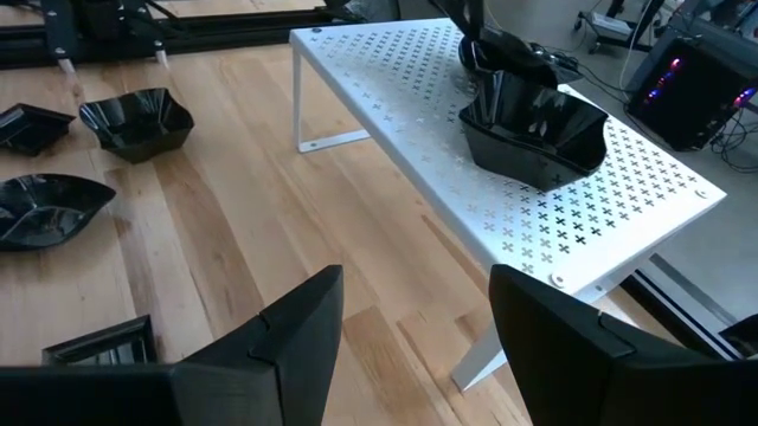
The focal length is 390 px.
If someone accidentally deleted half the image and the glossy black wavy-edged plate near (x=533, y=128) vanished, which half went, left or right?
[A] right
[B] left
A
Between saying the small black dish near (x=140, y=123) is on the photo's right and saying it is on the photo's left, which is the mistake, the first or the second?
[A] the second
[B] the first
B
